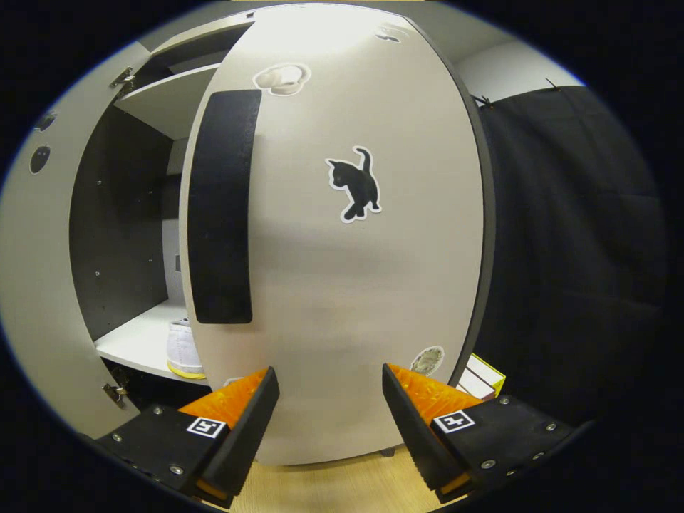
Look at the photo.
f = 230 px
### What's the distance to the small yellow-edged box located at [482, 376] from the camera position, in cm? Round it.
27 centimetres

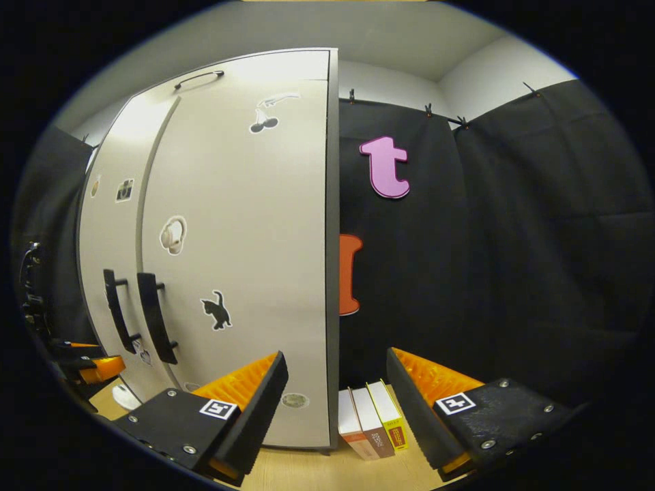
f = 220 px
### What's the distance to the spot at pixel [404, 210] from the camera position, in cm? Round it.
72 centimetres

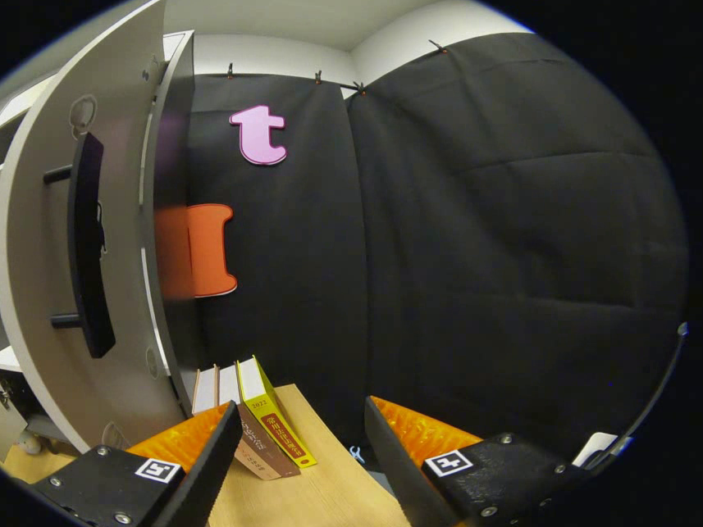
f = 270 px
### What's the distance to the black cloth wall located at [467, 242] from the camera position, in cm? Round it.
66 centimetres

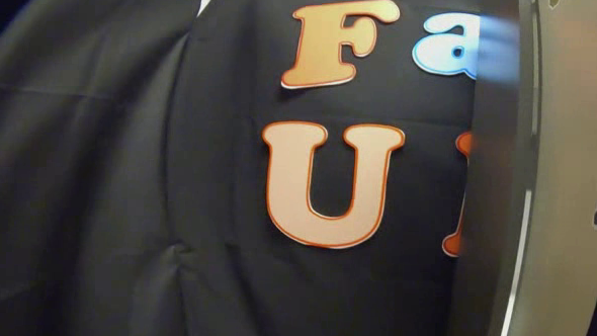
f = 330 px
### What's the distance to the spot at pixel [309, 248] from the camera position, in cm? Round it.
74 centimetres

